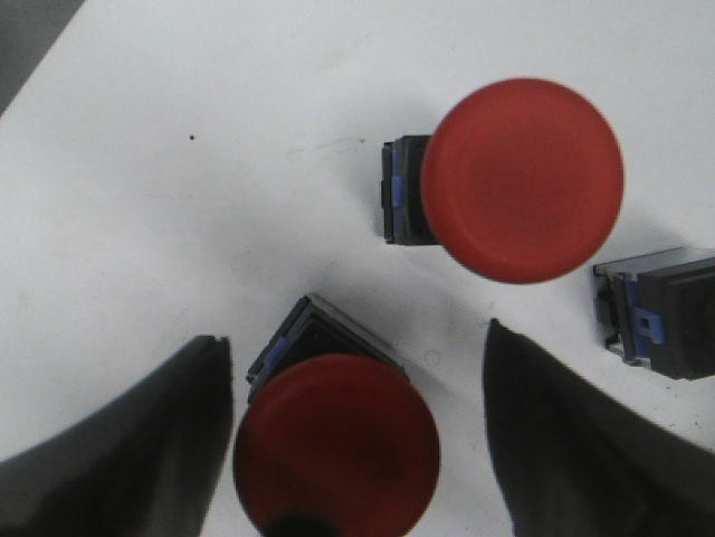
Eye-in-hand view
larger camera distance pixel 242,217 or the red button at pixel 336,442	pixel 242,217
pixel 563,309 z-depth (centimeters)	18
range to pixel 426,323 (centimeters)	18
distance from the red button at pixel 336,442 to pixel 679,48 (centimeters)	17
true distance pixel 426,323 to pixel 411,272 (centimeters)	2
